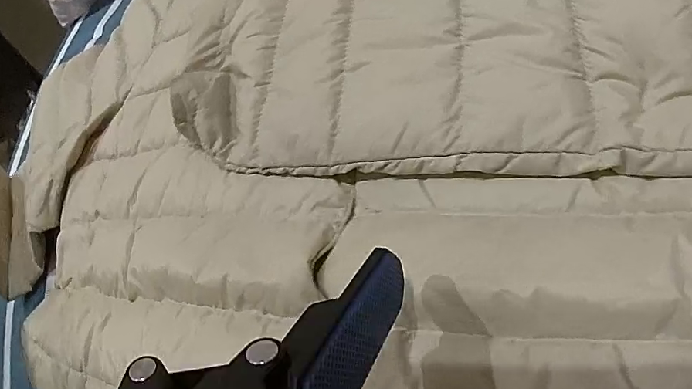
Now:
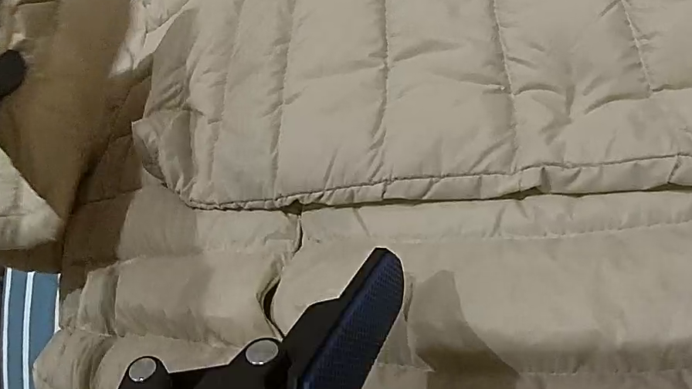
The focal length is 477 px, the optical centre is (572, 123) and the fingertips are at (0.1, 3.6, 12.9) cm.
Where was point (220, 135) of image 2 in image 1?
[269, 99]
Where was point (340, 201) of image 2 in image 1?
[405, 172]
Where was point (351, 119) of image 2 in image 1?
[424, 92]
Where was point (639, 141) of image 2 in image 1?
out of view
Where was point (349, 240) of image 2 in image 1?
[410, 212]
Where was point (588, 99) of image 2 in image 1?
[659, 92]
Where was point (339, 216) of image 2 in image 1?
[401, 187]
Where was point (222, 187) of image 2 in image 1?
[268, 150]
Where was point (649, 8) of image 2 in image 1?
out of view
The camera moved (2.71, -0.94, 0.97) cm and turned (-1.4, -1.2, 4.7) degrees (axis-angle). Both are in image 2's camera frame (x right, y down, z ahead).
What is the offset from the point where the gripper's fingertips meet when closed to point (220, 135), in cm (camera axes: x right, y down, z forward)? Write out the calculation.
In image 1: (269, 99)
Lens distortion: too large to triangulate
Depth ~ 17.5 cm
Right of the camera ~ -16.2 cm
Down from the camera ~ 0.6 cm
Offset = (right, down, depth) - fingertips = (-16.2, 0.6, 17.5) - (0.1, 3.6, 12.9) = (-16.3, -3.0, 4.6) cm
Would closing now pinch that exact spot? no
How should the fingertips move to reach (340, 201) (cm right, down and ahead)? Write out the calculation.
In image 1: (405, 172)
Lens distortion: too large to triangulate
Depth ~ 15.0 cm
Right of the camera ~ -8.1 cm
Down from the camera ~ 2.7 cm
Offset = (right, down, depth) - fingertips = (-8.1, 2.7, 15.0) - (0.1, 3.6, 12.9) = (-8.2, -0.9, 2.1) cm
Would closing now pinch that exact spot? no
